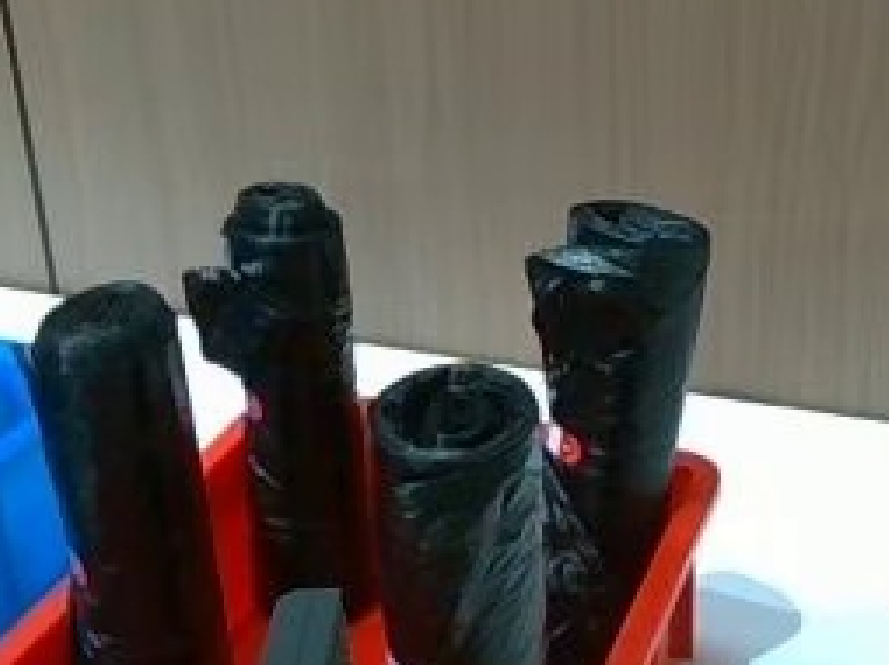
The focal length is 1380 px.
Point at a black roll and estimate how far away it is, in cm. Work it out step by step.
Position in the image: (453, 428)
Endpoints: (390, 653), (544, 645)
Apparent span = sqrt((544 - 390)^2 + (653 - 645)^2) = 154 px
True span: about 3.8 cm
Depth = focal length * true span / apparent span = 1380 * 3.8 / 154 = 34.1 cm
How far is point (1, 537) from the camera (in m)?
0.488
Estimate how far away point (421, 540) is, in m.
0.320
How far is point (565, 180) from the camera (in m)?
0.650
